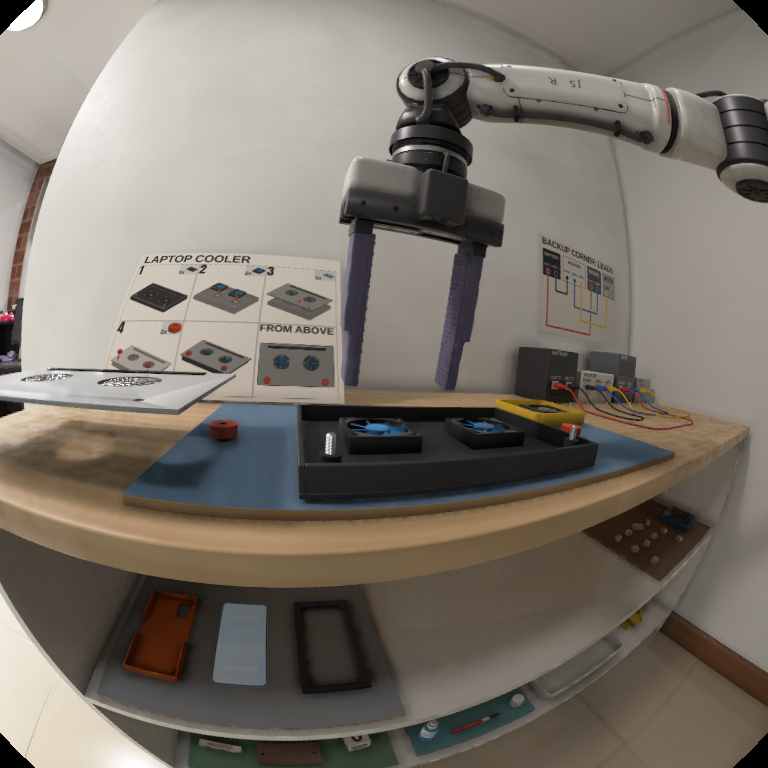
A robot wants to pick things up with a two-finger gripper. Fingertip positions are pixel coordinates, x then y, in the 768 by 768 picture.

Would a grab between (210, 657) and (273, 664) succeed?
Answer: Yes

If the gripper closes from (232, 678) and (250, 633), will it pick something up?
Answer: No

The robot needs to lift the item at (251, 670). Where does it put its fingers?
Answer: [[211, 653], [272, 656]]

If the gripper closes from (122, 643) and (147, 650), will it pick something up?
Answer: Yes

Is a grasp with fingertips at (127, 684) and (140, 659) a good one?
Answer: Yes

